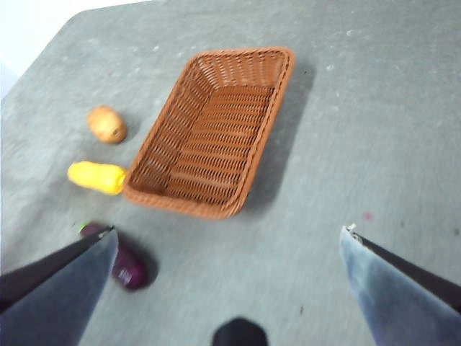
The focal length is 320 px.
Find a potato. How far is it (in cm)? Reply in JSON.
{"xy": [106, 124], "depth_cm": 57.2}
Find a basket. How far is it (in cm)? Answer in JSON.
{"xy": [194, 165], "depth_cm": 50.7}
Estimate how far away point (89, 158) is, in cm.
60.7
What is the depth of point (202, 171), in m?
0.50
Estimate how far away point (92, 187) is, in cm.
54.2
